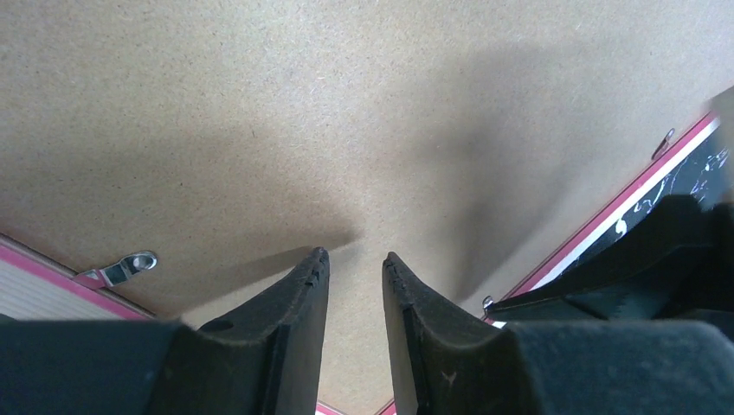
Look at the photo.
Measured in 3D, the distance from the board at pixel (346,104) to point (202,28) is five centimetres.
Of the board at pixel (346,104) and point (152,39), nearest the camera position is point (152,39).
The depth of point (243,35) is ten centimetres.
